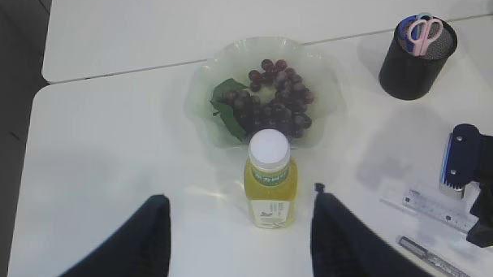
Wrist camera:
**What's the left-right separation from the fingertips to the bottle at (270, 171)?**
Best guess: 3.2 cm right.

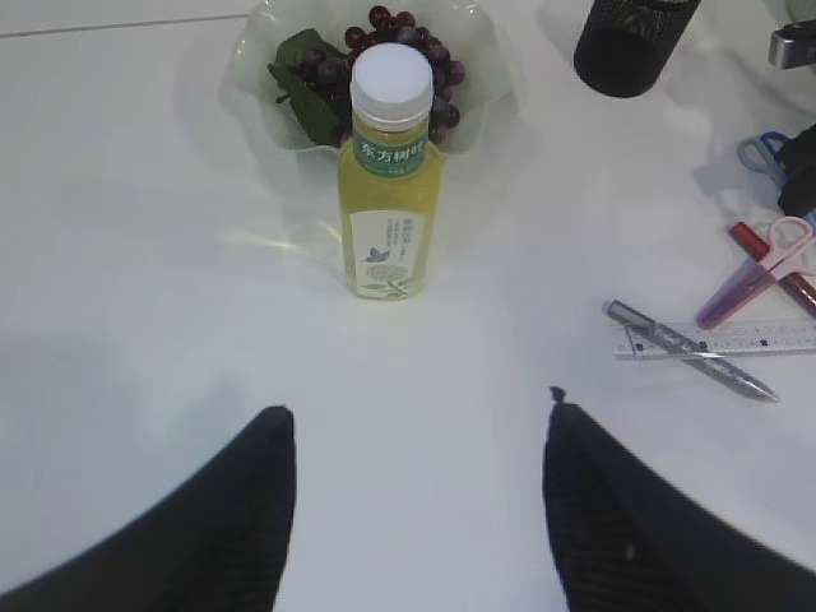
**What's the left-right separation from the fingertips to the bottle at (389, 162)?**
Best guess: 1.4 cm left.

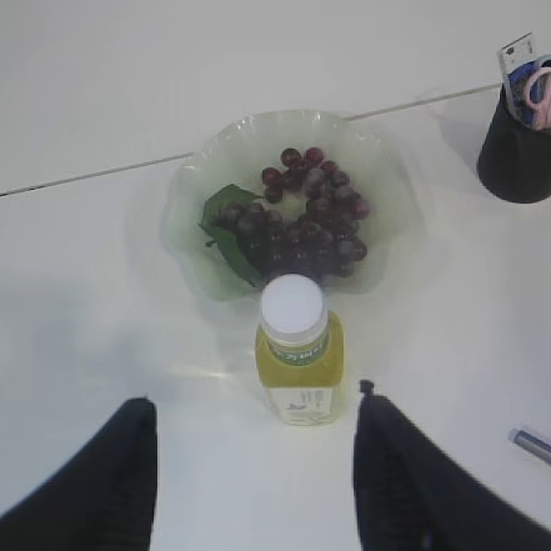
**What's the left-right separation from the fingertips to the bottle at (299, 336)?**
Best guess: 2.8 cm right.

